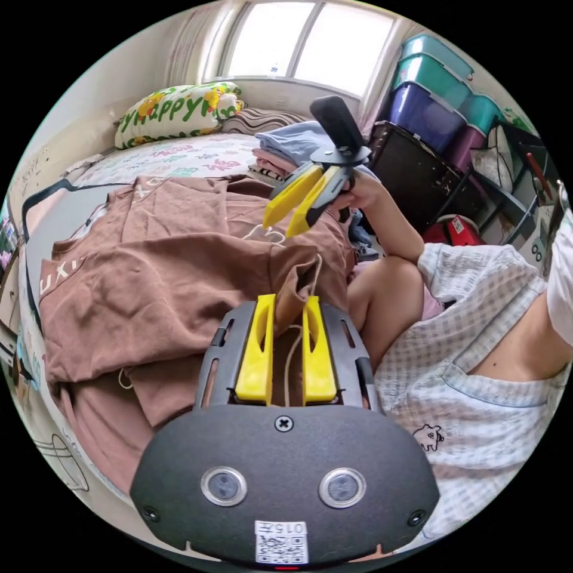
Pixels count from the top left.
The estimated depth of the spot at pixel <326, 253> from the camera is 0.27 m.
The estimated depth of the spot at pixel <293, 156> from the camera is 0.38 m.
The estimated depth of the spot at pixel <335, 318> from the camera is 0.10 m.
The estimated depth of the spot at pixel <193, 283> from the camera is 0.19 m.
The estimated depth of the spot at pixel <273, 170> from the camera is 0.43 m.
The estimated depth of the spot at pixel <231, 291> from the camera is 0.19 m.
